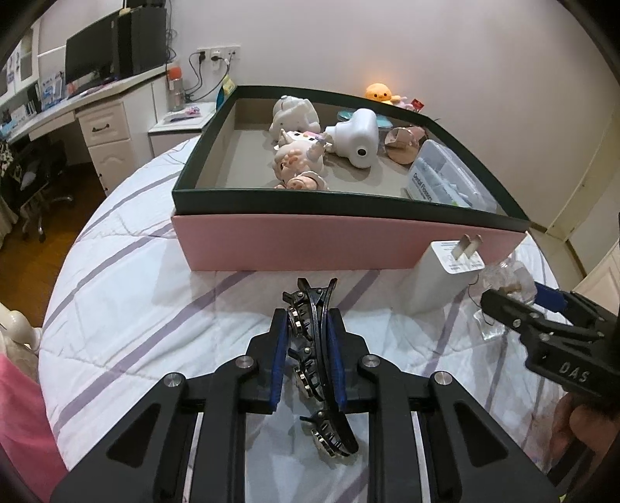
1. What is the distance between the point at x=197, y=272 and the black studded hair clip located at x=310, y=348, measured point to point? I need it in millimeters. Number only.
82
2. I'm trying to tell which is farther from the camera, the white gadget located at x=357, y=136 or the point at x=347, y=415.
white gadget located at x=357, y=136
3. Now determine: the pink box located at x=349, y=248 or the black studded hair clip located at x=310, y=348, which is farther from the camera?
pink box
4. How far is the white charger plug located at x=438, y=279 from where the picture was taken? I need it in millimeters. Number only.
116
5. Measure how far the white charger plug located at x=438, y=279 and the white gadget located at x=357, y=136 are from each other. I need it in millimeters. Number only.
153
